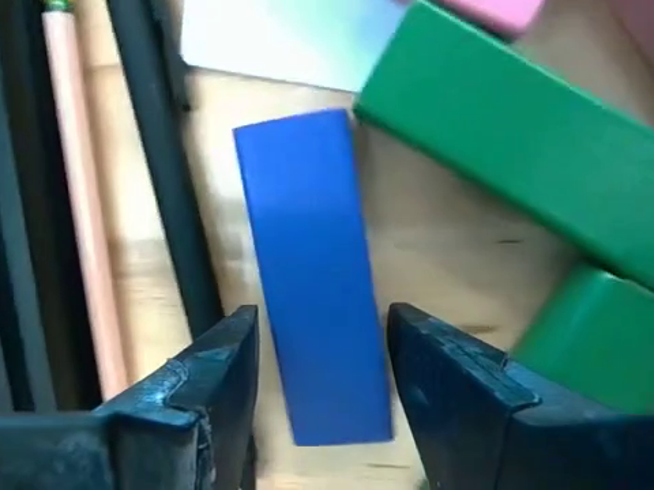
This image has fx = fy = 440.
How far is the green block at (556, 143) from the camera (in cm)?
7.8
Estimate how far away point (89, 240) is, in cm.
11.2
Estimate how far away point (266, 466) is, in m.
0.125
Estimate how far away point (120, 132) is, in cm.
11.2
